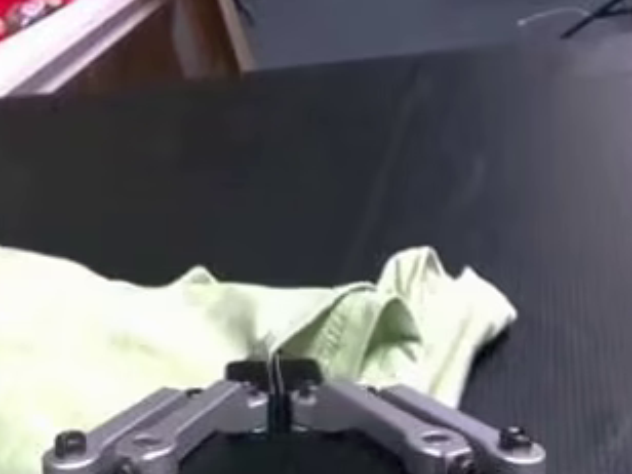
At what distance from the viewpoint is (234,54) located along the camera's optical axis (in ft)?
3.47

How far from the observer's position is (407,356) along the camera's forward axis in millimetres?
256

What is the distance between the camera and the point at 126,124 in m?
0.53

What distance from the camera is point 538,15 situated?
2562 mm

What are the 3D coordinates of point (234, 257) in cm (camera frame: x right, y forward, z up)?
(-4.4, 35.7, -1.1)

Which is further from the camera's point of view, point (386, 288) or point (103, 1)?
point (103, 1)

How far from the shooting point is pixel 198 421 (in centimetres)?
17.0

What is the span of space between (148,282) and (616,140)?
0.833ft

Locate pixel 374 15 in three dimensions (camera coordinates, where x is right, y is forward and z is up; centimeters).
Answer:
(25.1, 299.5, 98.3)

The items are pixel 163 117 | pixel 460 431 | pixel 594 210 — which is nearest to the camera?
pixel 460 431

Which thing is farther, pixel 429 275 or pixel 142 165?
pixel 142 165

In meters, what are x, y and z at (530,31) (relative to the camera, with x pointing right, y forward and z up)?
(0.754, 2.468, 0.733)

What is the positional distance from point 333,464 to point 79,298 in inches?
6.29

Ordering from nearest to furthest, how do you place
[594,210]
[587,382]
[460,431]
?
[460,431], [587,382], [594,210]

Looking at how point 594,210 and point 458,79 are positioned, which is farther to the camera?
point 458,79

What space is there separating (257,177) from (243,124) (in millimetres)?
81

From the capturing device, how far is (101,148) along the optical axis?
506 millimetres

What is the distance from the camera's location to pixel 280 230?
0.37 m

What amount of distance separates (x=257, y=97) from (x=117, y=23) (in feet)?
1.79

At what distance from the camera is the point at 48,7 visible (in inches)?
37.33

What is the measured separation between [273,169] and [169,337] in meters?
0.17

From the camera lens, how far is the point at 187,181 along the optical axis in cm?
43.2

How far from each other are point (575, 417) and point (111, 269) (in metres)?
0.24
